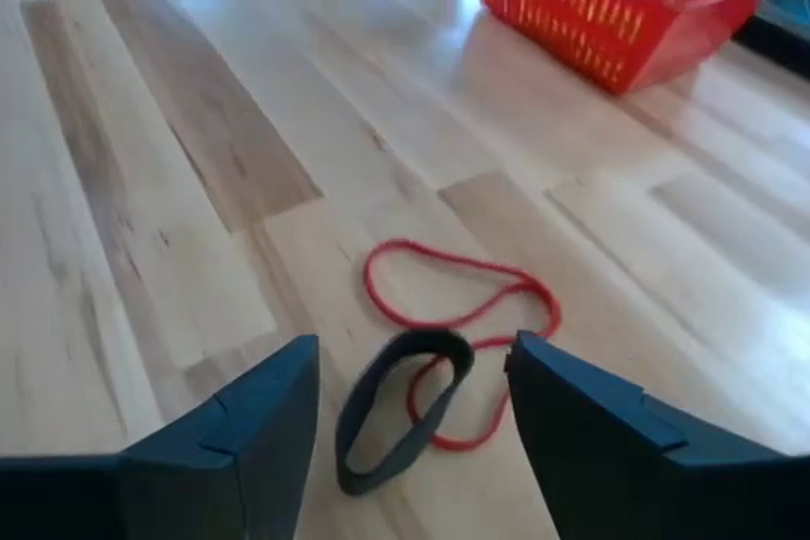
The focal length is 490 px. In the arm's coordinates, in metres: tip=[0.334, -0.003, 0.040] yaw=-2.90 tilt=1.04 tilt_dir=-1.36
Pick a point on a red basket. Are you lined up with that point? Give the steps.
Red basket: pixel (632, 42)
Going straight down, the gripper lands at: (402, 432)
Error right in the picture ≈ 0.125 m
Error up in the picture ≈ 0.197 m
Picture right, in the arm's axes = (cos(yaw), sin(yaw)) = (cos(-2.90), sin(-2.90)) = (-0.971, -0.239)
Picture up, in the arm's axes = (-sin(yaw), cos(yaw)) = (0.239, -0.971)
Move = error right * picture right + error up * picture up = 0.125 * (-0.971, -0.239) + 0.197 * (0.239, -0.971) = (-0.074, -0.221) m
Goal = tip + move = (0.334, -0.003) + (-0.074, -0.221) = (0.260, -0.224) m
Length of the move = sqrt((-0.074)^2 + (-0.221)^2) = 0.233 m
Lined up (within 0.02 m)? 0.233 >= 0.02, so no
